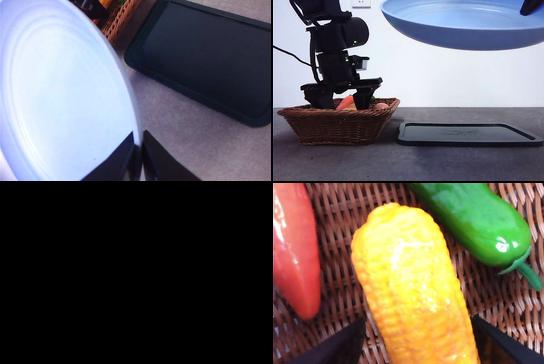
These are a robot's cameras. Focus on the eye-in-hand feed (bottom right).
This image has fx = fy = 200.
Input: how far from the green cucumber at (470, 214) are the gripper tips right now
In m, please. No need to be exact. Answer in a sentence.
Output: Right now, the green cucumber at (470, 214) is 0.07m from the gripper tips.
Input: Which way, and how far, should the hand shift sideways to be centered on the red-orange carrot at (293, 245) in m? No need to be exact. Answer in a sentence.
Output: I need to move sideways to line up with the red-orange carrot at (293, 245), and the move is 0.07m left.
Input: Gripper-to-corn at (411, 294) alignment offset, please. In m, please. No need to be exact. Answer in a sentence.
Output: To point right at the corn at (411, 294), I need to shift 0.00m left and 0.03m up.
